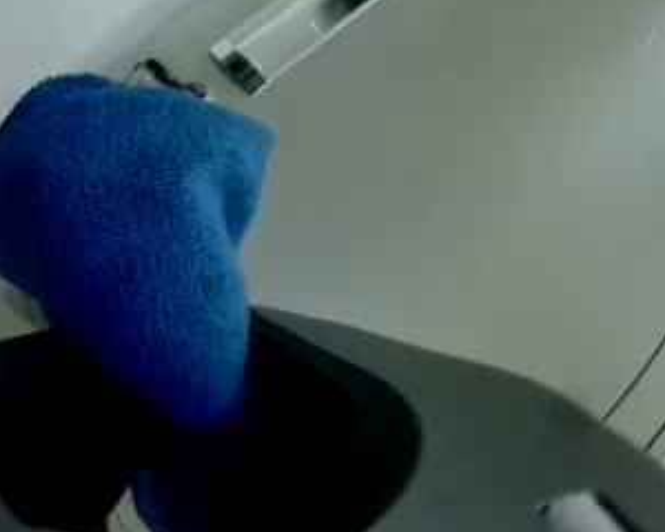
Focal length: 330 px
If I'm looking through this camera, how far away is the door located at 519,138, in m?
0.137
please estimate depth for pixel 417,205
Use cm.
13.7
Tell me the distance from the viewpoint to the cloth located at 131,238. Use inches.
2.2
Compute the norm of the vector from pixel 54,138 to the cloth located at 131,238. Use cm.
2.7
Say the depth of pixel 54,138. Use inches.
1.9
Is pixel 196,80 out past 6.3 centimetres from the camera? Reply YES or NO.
YES.
